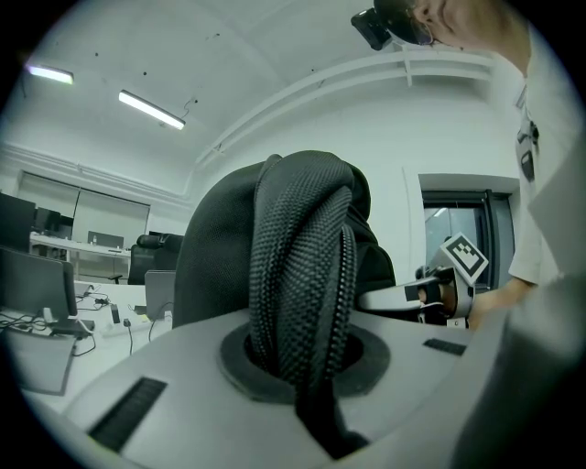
Locate the backpack with one point.
Answer:
(307, 267)
